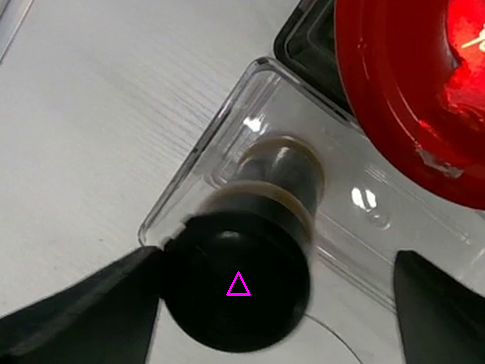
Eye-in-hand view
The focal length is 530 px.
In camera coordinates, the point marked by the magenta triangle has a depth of 0.134 metres.
